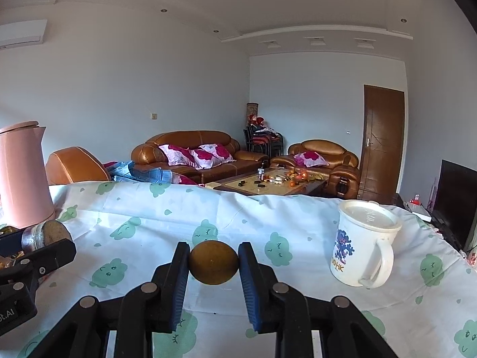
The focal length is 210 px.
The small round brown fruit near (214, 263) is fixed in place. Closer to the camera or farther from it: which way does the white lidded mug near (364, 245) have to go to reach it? closer
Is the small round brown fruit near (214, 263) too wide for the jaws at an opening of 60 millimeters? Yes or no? no
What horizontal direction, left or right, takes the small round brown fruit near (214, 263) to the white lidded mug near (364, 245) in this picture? right
